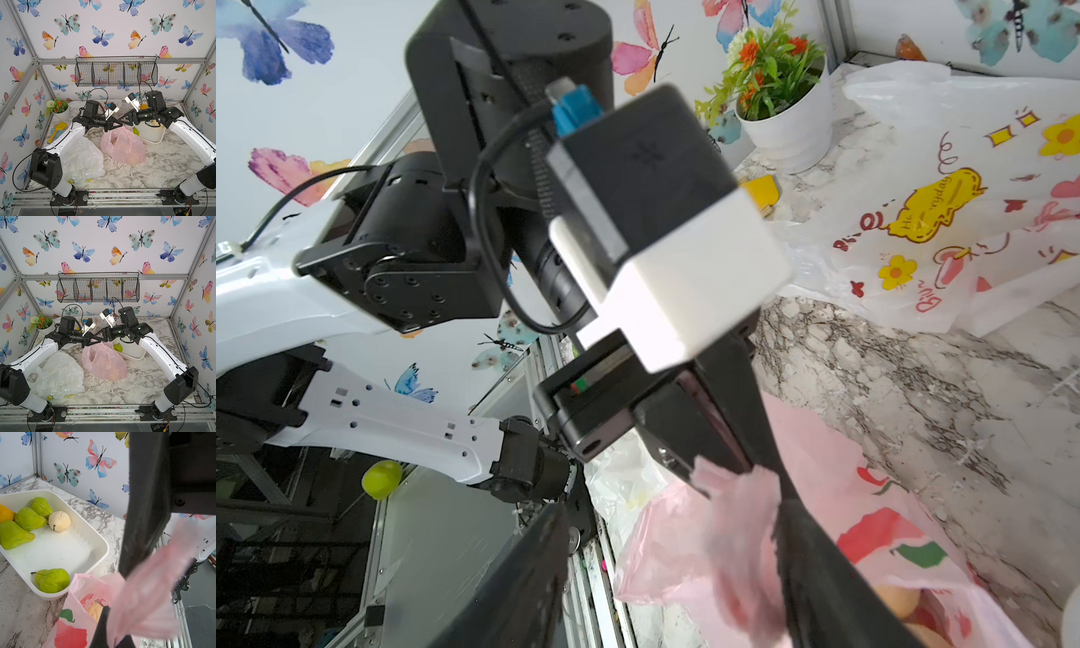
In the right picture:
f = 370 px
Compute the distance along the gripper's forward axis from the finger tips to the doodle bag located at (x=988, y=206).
27.5 cm
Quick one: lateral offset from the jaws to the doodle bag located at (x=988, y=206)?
Right by 28.8 cm
